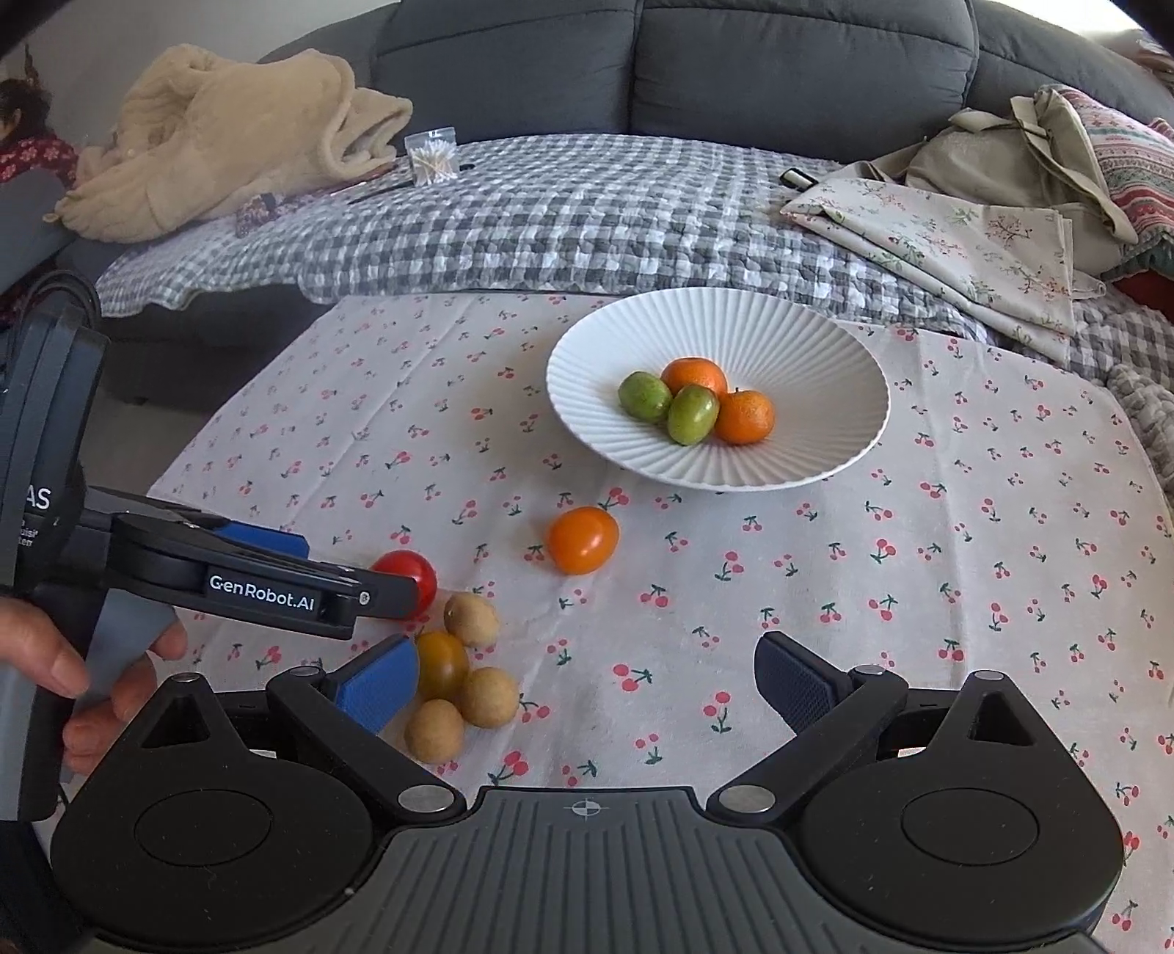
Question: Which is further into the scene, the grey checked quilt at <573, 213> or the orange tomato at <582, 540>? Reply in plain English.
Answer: Farther: the grey checked quilt

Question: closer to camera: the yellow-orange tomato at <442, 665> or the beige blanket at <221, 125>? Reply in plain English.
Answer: The yellow-orange tomato is nearer.

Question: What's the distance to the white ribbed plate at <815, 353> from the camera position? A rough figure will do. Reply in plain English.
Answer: Approximately 14 inches.

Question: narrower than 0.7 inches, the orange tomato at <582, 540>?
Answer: no

